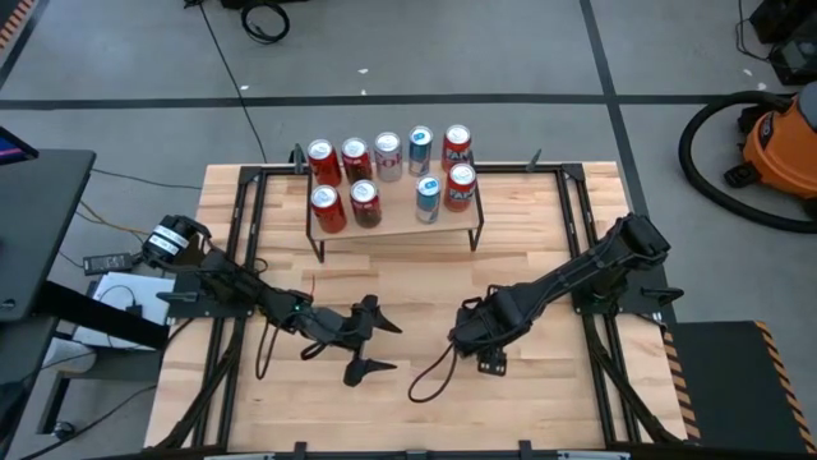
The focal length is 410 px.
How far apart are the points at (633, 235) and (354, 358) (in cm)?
56.6
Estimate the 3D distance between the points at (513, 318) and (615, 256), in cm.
18.5
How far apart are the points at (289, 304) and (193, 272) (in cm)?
18.5
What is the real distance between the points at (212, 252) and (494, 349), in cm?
55.6
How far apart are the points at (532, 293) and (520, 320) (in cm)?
4.8
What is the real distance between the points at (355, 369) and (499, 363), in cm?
28.2
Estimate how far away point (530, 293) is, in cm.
66.2
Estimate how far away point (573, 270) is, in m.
0.649
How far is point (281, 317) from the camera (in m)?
0.785
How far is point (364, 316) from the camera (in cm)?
79.4
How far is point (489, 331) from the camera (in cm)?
70.5
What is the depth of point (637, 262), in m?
0.648
